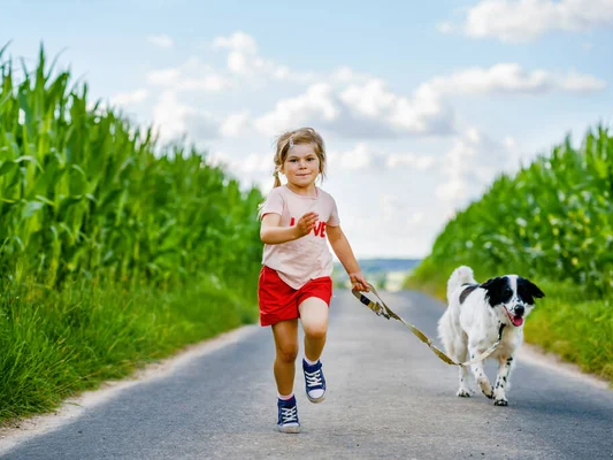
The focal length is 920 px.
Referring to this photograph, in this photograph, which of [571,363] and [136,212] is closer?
[571,363]

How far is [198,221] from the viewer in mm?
16692

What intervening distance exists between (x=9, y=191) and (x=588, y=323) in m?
6.38

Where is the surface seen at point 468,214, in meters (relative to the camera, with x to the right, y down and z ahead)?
(5.09, -0.49, 28.90)

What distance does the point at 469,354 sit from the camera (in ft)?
25.0

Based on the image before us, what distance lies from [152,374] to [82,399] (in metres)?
1.79

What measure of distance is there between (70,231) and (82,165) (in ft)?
2.69

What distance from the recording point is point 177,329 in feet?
37.5

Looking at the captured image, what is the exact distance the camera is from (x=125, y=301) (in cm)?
1046

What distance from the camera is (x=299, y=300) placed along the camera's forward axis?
5640 millimetres

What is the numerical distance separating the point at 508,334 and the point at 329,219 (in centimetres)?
217

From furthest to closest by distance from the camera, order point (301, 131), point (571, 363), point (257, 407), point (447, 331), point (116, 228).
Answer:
point (116, 228) > point (571, 363) > point (447, 331) > point (257, 407) > point (301, 131)

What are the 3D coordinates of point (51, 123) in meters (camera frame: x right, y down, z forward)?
(-2.78, -1.16, 10.02)

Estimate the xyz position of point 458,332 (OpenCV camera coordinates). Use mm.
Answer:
(1333, 904, 8086)

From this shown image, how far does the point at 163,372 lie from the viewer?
9078 mm

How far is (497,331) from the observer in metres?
7.22

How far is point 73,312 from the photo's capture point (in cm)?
844

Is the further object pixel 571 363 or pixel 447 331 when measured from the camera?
pixel 571 363

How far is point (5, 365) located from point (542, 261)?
12.7m

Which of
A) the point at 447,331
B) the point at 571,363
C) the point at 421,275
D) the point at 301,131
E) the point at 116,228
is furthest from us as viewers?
the point at 421,275

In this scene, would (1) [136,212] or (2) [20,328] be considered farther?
(1) [136,212]

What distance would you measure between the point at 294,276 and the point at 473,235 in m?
17.9

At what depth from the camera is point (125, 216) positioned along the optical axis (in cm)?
1294
